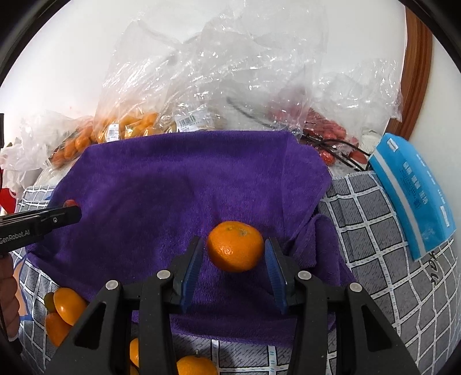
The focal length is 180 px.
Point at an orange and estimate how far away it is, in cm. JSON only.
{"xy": [234, 244], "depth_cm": 10.3}
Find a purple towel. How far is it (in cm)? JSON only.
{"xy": [146, 194], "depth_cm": 19.0}
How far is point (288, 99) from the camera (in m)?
0.184
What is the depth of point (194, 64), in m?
0.198
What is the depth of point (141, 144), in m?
0.217
